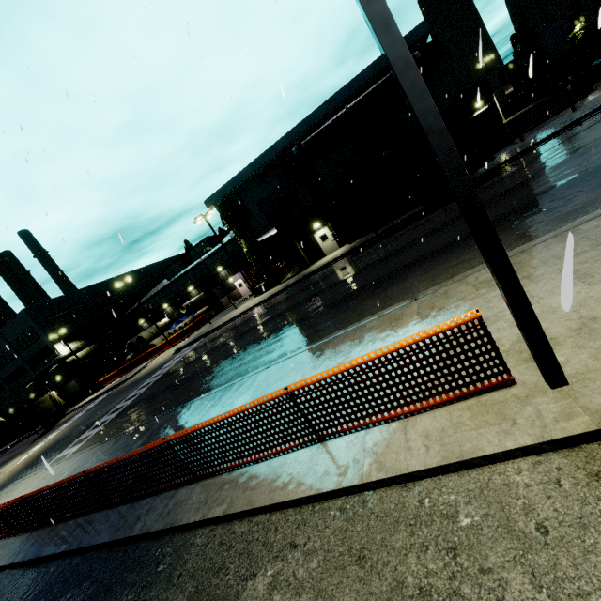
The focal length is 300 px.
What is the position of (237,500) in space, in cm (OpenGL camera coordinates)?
(-103, -325, -487)

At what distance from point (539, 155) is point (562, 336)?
17.3 m

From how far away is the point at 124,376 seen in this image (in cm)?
4203

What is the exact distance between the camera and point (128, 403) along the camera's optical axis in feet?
68.6

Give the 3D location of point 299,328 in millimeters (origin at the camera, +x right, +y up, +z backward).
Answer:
(-61, -1194, -12953)

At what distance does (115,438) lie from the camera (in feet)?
43.1

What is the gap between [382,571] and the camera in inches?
116

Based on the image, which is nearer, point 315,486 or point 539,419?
point 539,419

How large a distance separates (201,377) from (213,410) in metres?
6.43

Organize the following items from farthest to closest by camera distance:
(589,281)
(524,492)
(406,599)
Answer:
(589,281) → (524,492) → (406,599)

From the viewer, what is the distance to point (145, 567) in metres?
4.94

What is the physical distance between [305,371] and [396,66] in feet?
21.4

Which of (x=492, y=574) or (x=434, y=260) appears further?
(x=434, y=260)

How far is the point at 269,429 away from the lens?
5168mm

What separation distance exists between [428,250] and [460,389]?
9.32 meters

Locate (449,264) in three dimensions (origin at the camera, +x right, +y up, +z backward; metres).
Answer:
(4.72, 1.15, -9.53)

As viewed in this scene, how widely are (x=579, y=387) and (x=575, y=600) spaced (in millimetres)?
2003

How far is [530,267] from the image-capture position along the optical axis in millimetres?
6086

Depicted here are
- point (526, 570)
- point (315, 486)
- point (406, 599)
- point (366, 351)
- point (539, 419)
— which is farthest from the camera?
point (366, 351)

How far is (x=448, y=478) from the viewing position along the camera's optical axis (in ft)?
11.1

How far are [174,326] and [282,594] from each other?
139 ft

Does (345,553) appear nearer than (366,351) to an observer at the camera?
Yes

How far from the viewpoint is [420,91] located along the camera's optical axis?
9.12 feet
